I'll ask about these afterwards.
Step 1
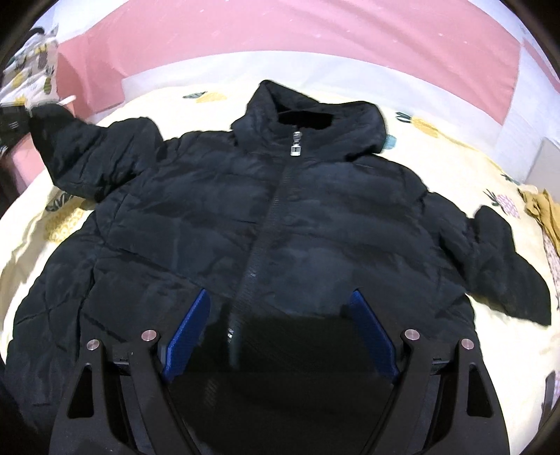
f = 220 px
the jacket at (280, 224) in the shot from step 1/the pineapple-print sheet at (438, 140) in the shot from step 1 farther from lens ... pineapple-print sheet
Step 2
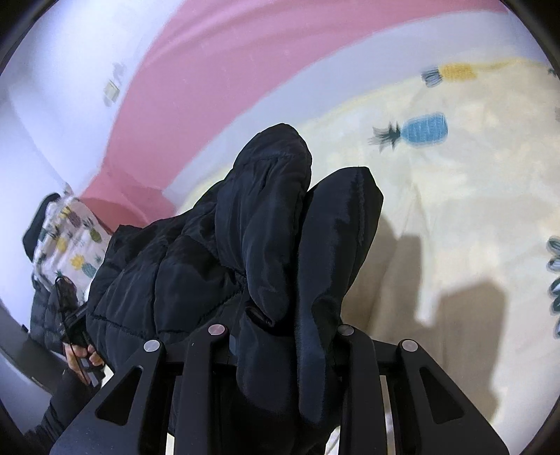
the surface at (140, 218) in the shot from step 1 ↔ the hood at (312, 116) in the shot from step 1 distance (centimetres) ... 28.9
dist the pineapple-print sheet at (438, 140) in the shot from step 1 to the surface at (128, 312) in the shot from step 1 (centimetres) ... 83.3
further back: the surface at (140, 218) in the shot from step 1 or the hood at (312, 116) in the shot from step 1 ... hood at (312, 116) in the shot from step 1
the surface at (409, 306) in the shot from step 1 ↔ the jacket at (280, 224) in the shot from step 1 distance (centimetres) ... 14.3
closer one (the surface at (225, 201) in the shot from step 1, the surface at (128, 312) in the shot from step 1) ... surface at (128, 312) in the shot from step 1
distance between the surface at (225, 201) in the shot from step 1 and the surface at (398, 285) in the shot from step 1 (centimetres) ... 19.1
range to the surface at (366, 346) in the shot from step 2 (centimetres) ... 6.5
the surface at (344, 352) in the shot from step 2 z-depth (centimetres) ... 6.8
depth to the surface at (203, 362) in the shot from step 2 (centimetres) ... 5.8
